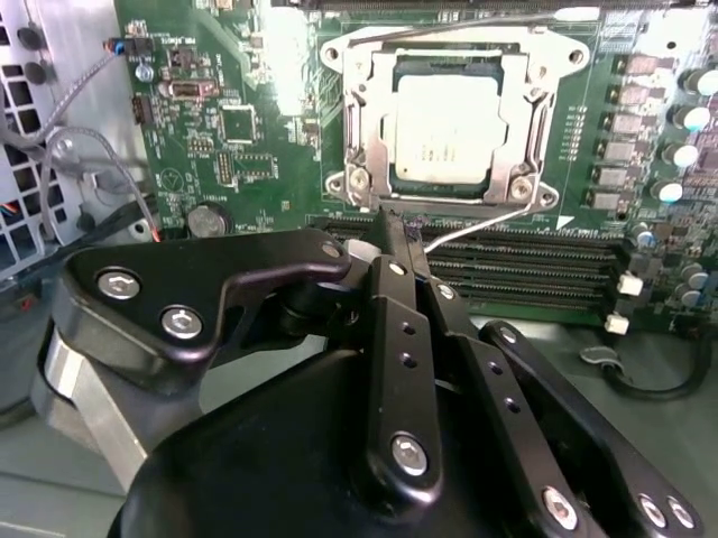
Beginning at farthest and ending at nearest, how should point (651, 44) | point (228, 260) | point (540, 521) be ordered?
point (651, 44), point (228, 260), point (540, 521)

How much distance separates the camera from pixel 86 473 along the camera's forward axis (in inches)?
5.76

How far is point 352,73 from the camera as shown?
179 mm

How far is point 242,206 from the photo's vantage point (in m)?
0.222

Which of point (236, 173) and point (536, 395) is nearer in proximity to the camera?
point (536, 395)

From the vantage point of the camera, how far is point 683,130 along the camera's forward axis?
170 millimetres

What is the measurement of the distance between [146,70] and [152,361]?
0.583 feet

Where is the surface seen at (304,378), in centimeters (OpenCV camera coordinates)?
(-0.9, 2.0, 7.7)

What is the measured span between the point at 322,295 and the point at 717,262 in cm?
18.5

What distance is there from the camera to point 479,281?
0.214 metres

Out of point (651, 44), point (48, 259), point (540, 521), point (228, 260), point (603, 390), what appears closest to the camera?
point (540, 521)

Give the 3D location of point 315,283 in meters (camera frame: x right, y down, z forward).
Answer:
(-0.010, 0.004, 0.106)

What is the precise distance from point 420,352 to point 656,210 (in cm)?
15.6

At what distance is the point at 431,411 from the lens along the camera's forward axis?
0.072 meters

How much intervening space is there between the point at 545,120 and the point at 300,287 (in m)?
0.128

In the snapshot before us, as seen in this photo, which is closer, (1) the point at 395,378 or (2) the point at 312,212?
(1) the point at 395,378

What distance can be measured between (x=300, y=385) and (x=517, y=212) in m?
0.149

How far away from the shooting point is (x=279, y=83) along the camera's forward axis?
0.191 meters

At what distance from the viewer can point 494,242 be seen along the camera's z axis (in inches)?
8.00

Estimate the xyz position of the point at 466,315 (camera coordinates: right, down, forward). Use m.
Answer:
(0.030, 0.013, 0.121)

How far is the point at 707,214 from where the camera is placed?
18.2 centimetres

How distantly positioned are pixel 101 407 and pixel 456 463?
2.24 inches

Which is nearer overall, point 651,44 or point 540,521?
point 540,521
